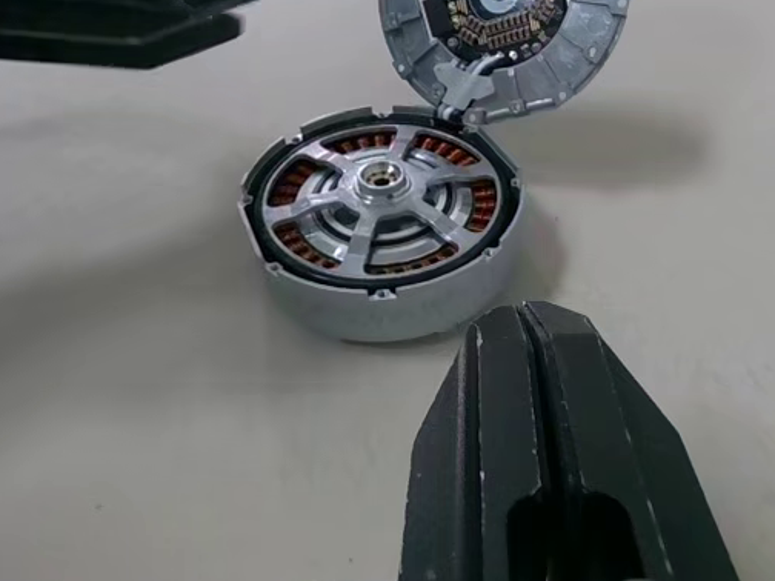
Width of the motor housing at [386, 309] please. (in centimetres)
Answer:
Probably around 8.7 cm.
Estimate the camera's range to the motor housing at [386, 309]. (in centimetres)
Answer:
It's about 18.0 cm away.
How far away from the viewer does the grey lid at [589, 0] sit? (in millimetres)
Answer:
That's 205 mm.
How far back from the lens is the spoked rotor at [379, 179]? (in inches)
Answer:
Maybe 7.9 in.
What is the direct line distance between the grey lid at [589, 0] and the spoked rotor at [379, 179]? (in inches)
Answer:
3.7 in
